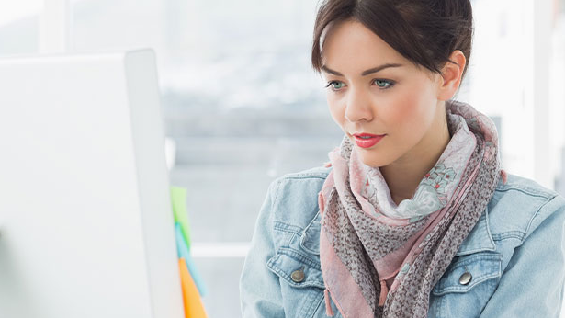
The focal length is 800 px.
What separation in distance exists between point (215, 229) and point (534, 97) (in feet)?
6.35

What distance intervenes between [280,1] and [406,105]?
2852 mm

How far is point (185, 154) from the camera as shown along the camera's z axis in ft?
13.0

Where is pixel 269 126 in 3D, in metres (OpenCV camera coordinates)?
(-0.06, -0.16, 3.89)

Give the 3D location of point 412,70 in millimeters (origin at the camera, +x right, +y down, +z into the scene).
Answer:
(185, -127, 1152)

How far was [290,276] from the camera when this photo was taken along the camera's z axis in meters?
1.28

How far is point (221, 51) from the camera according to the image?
3961 mm

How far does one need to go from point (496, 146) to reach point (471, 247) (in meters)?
0.19

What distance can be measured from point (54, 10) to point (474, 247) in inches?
70.8

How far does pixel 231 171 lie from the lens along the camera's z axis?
4.17 m

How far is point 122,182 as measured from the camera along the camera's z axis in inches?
26.4

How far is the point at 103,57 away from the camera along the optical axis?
660mm

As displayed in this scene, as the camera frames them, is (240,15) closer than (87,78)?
No

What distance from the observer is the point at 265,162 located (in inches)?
169

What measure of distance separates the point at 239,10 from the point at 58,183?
3.43 metres

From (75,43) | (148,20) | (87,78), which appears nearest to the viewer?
(87,78)

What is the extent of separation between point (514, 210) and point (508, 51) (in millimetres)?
1863

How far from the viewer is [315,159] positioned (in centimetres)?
375

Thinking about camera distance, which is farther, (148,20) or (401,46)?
(148,20)

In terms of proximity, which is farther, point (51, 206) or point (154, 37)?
point (154, 37)

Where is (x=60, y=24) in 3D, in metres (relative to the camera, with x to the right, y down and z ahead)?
(-0.70, -0.43, 2.55)

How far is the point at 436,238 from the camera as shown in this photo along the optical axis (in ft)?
3.97

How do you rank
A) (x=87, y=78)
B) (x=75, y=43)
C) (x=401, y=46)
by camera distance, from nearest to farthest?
(x=87, y=78) → (x=401, y=46) → (x=75, y=43)
